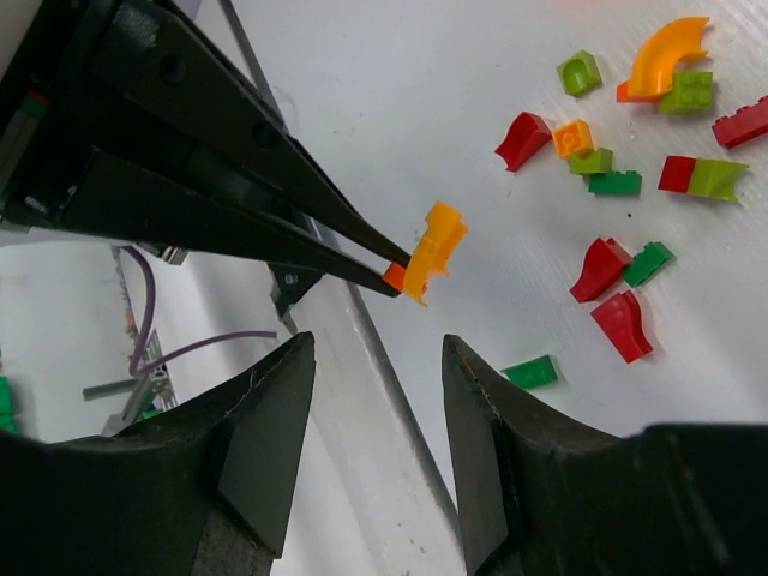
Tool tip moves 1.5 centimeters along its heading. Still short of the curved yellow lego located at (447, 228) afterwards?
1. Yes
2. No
1. Yes
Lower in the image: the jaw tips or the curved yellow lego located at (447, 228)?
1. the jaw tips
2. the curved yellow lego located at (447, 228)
1. the jaw tips
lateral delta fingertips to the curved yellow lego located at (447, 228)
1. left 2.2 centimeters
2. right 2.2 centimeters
2. right 2.2 centimeters
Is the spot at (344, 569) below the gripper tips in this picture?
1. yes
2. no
1. yes
